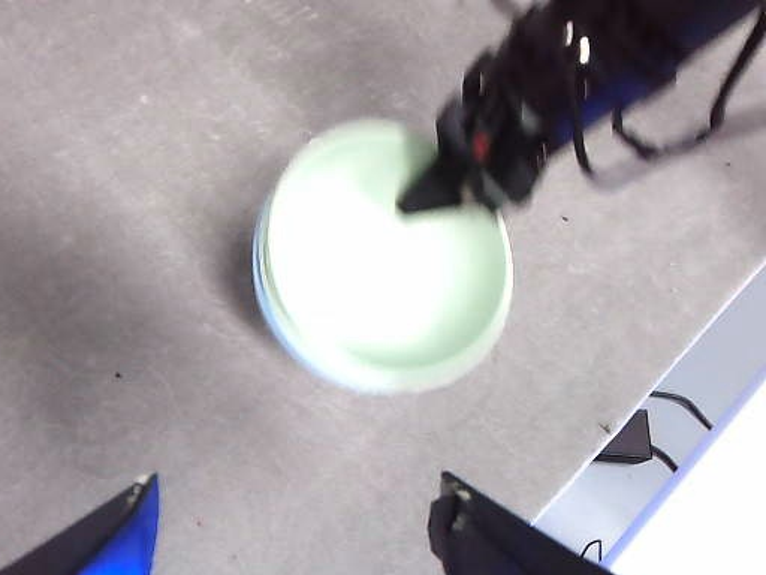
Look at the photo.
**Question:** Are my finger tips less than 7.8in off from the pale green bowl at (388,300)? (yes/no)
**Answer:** No.

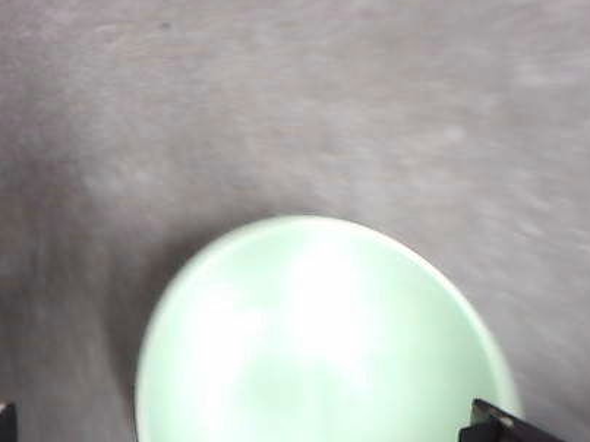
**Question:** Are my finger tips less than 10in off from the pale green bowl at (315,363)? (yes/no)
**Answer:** Yes.

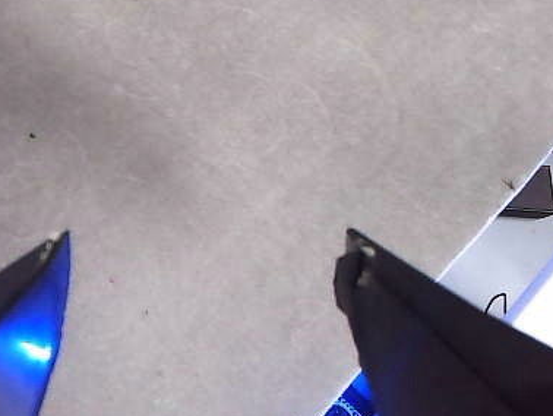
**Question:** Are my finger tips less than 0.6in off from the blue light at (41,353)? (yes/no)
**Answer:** No.

